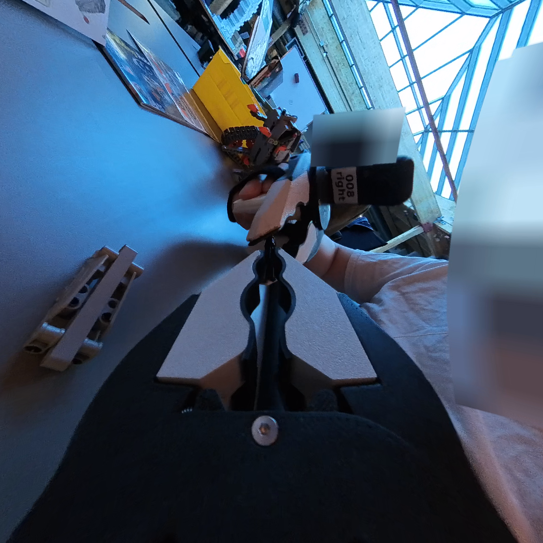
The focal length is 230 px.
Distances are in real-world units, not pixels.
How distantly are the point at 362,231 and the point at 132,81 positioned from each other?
1.478 m

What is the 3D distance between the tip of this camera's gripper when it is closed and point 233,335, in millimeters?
85

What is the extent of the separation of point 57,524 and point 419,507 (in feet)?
0.205

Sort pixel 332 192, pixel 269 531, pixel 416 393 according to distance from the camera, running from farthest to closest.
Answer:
1. pixel 332 192
2. pixel 416 393
3. pixel 269 531

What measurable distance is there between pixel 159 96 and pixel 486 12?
8272 millimetres

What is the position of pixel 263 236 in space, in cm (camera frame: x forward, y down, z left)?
(15.1, -2.3, 0.6)

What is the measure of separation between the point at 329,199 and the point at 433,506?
0.262 metres

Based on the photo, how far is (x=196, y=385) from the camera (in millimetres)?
64

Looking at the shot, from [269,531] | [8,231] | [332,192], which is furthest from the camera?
[332,192]

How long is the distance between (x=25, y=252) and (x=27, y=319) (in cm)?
3.5

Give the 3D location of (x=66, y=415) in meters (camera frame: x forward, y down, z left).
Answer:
(0.097, 0.061, 0.088)

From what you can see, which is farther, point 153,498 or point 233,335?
point 233,335

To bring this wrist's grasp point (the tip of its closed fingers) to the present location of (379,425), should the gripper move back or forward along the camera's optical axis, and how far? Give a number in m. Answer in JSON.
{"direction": "back", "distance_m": 0.098}

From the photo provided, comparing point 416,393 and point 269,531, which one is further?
point 416,393

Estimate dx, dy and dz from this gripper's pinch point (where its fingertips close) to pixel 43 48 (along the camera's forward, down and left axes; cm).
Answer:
(3.9, -17.3, 19.1)

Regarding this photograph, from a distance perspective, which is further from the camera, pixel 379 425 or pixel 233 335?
pixel 233 335

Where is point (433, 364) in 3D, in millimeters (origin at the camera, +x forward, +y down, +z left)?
(275, 113, -196)

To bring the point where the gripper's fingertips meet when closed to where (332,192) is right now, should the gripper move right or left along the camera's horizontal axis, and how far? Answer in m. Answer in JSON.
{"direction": "right", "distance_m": 0.071}

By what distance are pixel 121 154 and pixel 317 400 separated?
25.4 cm

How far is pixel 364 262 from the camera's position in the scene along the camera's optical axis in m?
0.446

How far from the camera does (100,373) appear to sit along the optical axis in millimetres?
115

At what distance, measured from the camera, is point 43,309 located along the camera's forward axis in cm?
10.8

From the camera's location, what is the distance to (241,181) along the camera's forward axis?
0.787 feet

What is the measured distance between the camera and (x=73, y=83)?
0.664ft

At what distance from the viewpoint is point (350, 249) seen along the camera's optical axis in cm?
48.7

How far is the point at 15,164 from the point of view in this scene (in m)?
0.129

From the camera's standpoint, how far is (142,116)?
0.910ft
